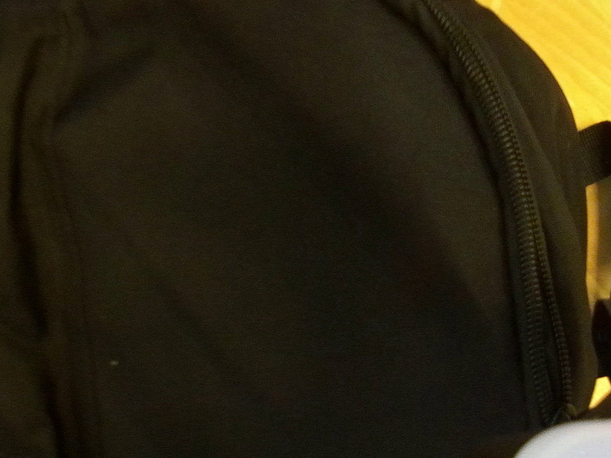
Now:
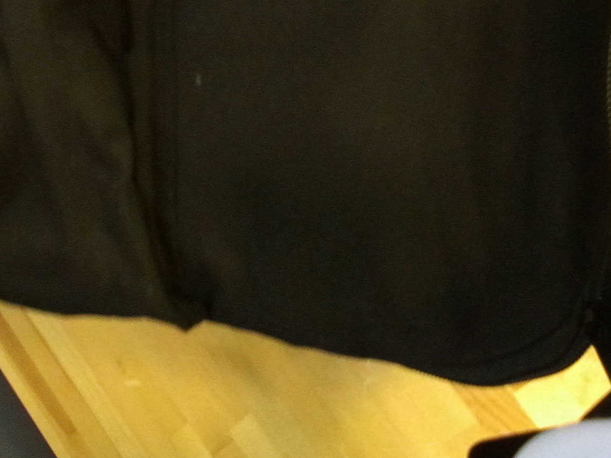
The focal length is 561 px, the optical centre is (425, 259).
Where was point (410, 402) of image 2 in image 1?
out of view
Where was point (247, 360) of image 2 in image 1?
out of view
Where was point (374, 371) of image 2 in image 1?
out of view
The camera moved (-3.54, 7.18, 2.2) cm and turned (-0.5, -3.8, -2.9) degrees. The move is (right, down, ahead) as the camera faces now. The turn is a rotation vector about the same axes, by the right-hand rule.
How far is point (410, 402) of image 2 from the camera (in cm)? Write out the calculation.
In image 1: out of view, so can't triangulate
Depth by eye ≈ 34.2 cm
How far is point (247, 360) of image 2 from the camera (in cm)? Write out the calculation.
In image 1: out of view, so can't triangulate
Depth by eye ≈ 38.6 cm
